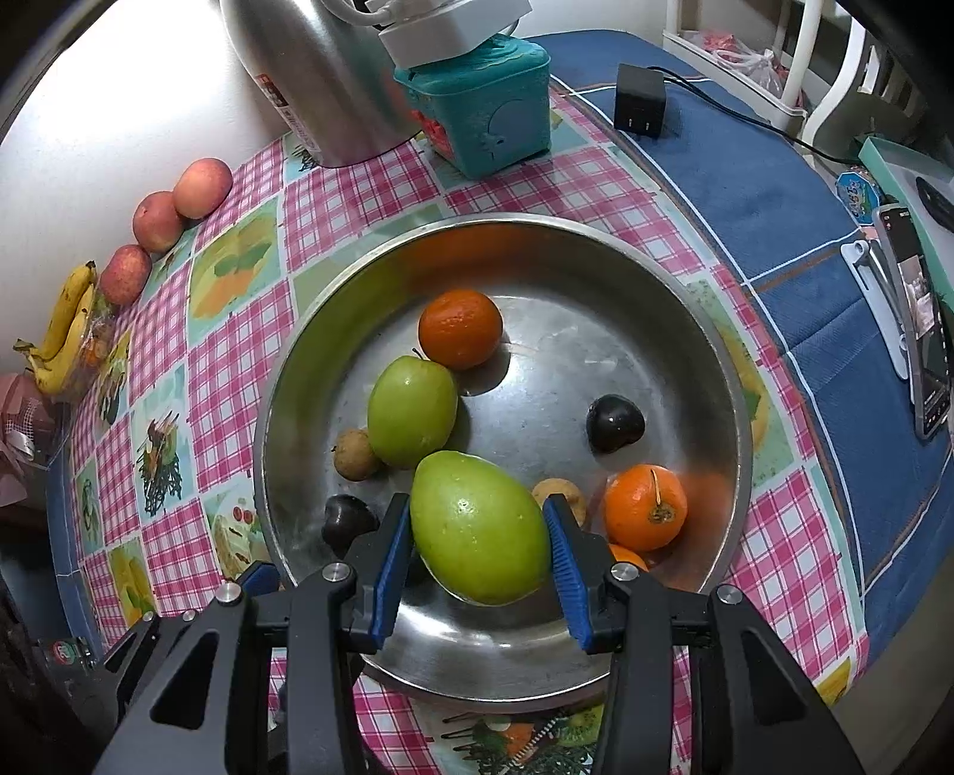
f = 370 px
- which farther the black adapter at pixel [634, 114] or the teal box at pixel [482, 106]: The black adapter
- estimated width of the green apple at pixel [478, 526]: 0.038 meters
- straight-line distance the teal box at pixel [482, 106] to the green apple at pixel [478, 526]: 0.211 meters
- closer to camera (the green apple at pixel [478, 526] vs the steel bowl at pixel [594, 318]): The green apple
